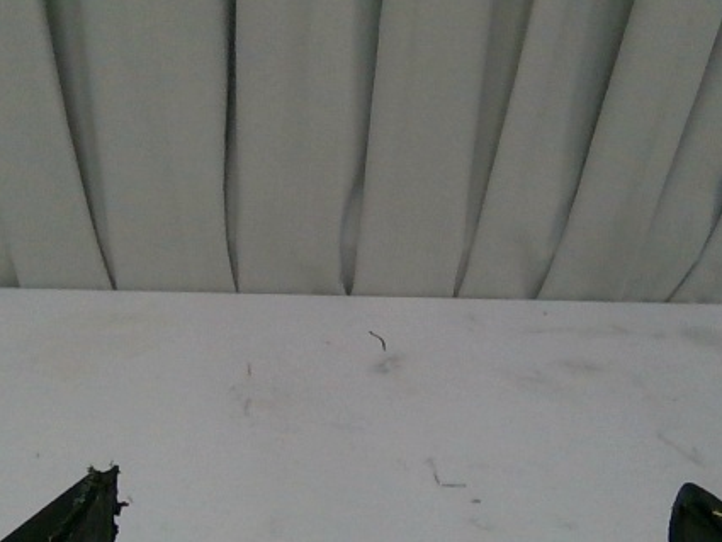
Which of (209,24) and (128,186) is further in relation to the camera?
(128,186)

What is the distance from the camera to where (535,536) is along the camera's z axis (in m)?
0.426

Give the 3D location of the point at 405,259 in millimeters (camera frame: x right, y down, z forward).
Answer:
(43, -11, 674)

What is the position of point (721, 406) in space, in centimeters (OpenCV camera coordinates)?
(30.1, 11.4, 56.9)

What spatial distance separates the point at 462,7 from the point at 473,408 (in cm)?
31.4

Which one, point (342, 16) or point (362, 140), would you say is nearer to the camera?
point (342, 16)

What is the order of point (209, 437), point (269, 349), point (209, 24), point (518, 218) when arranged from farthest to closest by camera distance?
point (518, 218) → point (269, 349) → point (209, 24) → point (209, 437)

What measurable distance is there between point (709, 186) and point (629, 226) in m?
0.078

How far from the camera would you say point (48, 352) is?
1.889 feet

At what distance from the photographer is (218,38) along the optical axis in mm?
556

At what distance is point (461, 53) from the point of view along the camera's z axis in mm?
564

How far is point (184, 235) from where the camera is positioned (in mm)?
643

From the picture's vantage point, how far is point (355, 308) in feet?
2.235

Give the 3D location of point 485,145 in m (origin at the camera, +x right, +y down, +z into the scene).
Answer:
(0.109, -0.110, 0.619)

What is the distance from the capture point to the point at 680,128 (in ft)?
1.978

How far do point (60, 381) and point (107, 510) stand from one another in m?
0.499

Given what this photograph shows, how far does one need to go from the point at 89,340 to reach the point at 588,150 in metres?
0.480

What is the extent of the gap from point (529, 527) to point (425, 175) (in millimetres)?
319

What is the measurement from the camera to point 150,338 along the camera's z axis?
60.7cm

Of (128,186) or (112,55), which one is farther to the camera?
(128,186)

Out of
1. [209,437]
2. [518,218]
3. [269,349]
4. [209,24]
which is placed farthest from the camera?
[518,218]

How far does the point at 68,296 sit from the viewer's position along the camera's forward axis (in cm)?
66.7

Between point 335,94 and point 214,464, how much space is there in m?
0.319
